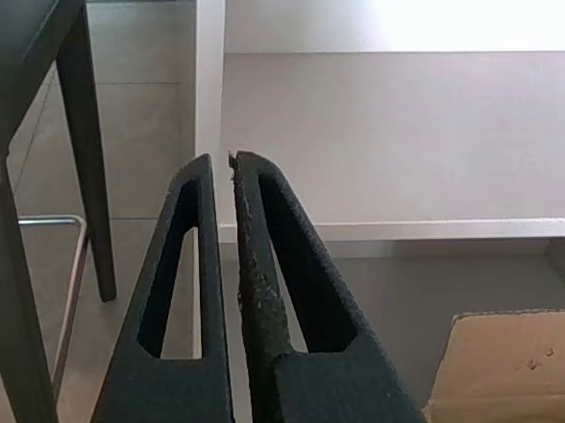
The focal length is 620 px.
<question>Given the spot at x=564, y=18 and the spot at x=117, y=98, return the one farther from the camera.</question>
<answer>The spot at x=117, y=98.</answer>
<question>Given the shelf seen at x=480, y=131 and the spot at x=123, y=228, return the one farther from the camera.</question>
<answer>The spot at x=123, y=228.</answer>
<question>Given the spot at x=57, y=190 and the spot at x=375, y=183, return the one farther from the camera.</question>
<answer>The spot at x=57, y=190.</answer>
